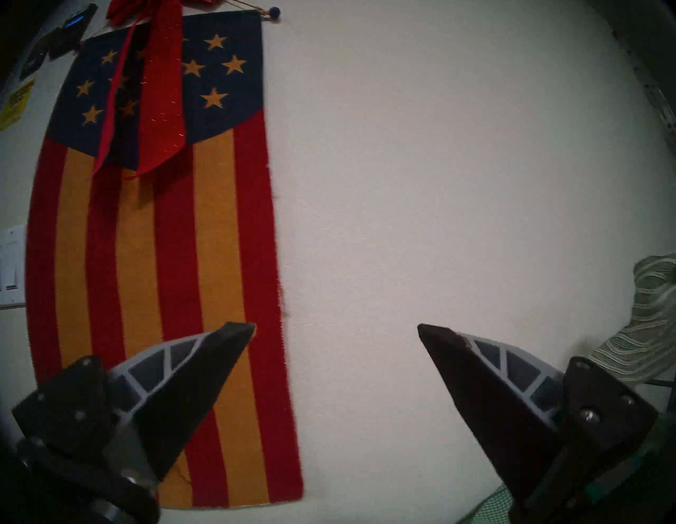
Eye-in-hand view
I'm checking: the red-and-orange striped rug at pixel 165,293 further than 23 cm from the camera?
Yep
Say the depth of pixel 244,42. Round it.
34 cm
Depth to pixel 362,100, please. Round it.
37 cm
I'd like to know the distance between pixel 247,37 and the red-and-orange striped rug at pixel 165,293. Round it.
39 cm
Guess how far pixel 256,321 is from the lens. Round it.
30 cm
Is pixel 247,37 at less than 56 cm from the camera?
Yep
